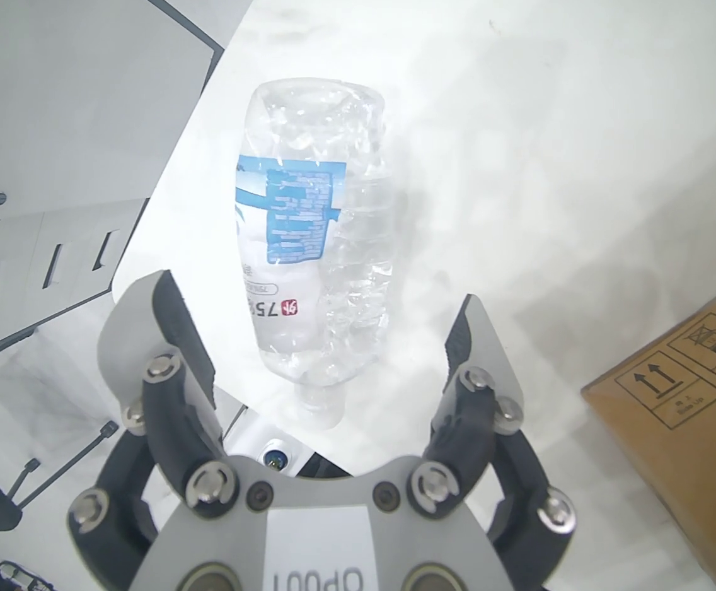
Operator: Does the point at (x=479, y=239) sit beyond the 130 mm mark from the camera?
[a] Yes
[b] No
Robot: a
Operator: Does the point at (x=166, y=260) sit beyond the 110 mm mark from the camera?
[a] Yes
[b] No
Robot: a
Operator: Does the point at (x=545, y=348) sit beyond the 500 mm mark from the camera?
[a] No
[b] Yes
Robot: a
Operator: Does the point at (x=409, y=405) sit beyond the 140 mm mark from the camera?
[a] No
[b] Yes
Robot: b
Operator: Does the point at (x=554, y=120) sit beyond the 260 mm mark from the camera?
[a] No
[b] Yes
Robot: a
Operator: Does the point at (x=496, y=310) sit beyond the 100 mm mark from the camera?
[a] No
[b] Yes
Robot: b
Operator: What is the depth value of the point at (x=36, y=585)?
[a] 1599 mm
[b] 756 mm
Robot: a
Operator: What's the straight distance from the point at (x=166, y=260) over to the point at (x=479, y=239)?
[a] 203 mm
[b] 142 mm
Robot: a
